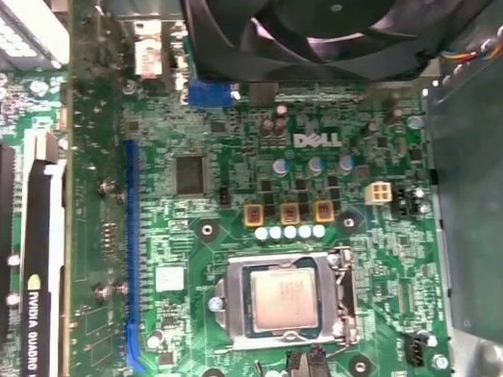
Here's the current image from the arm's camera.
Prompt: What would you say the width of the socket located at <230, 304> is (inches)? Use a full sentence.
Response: The socket located at <230, 304> is roughly 1.8 in across.

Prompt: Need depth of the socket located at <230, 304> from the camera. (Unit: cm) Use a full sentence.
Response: The depth of the socket located at <230, 304> is 19.2 cm.

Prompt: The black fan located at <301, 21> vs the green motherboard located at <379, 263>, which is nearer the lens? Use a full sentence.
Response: Measured from the camera, the closer of the black fan located at <301, 21> and the green motherboard located at <379, 263> is the black fan.

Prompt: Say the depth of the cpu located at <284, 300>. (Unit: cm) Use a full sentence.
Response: Relative to the camera, the cpu located at <284, 300> sits at a depth of 19.1 cm.

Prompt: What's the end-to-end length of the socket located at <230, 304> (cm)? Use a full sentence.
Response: Judging from the image, the socket located at <230, 304> is about 7.5 cm long.

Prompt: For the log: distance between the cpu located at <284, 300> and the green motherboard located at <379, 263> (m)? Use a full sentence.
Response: Measured point to point, the cpu located at <284, 300> and the green motherboard located at <379, 263> are 0.056 m apart.

